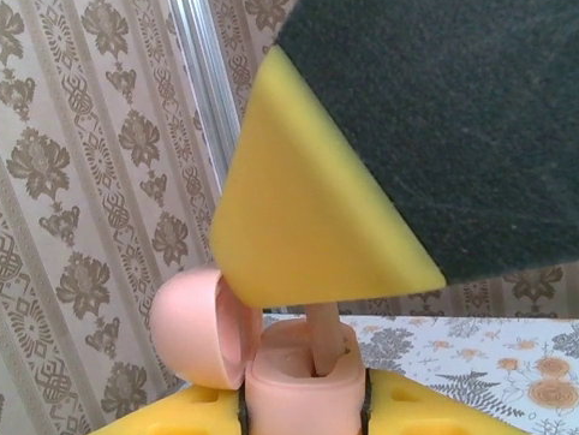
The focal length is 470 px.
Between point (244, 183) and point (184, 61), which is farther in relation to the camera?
point (184, 61)

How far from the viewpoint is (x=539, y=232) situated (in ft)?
0.152

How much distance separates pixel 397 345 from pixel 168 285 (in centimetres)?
50.4

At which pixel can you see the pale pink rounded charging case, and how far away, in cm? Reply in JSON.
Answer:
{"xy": [297, 407], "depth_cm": 6.7}

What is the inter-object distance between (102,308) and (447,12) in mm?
544

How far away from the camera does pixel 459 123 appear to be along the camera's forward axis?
0.047 meters

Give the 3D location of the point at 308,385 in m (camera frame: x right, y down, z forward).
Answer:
(0.003, 0.024, 0.068)

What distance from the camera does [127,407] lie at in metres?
0.541

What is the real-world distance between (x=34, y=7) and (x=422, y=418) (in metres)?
0.563

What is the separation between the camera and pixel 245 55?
26.40 inches

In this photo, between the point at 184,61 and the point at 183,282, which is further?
the point at 184,61

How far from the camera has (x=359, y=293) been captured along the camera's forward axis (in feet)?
0.189

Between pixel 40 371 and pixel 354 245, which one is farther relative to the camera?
pixel 40 371

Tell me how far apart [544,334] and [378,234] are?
1.727ft

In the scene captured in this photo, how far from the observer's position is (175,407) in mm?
72

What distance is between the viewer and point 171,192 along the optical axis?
63.3 cm

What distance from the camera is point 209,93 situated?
2.254 ft

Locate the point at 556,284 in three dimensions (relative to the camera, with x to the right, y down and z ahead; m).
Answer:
(0.331, 0.083, 0.570)
